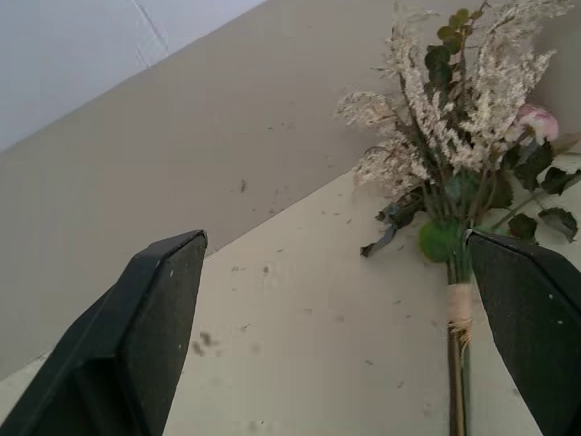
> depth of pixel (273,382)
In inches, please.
9.5 inches.
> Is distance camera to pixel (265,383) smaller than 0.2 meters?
Nope.
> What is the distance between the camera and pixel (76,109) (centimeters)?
59.3 centimeters.
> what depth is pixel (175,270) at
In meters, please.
0.081 meters.
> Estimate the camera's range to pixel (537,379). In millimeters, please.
75 millimeters.
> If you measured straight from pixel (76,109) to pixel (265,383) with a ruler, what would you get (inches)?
21.2 inches.
